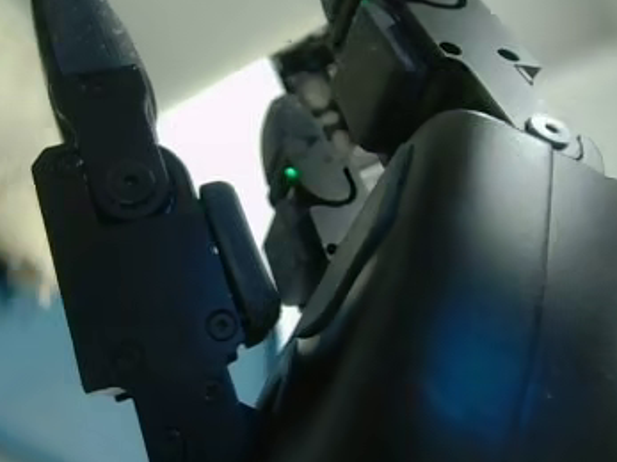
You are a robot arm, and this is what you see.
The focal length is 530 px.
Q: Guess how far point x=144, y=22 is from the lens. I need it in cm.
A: 25.0
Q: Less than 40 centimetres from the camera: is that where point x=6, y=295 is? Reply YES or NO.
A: YES.
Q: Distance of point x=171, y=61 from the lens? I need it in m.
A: 0.265
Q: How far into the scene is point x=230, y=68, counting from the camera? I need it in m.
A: 0.274
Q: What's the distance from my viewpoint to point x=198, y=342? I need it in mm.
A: 73
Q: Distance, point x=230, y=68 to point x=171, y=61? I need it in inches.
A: 1.2
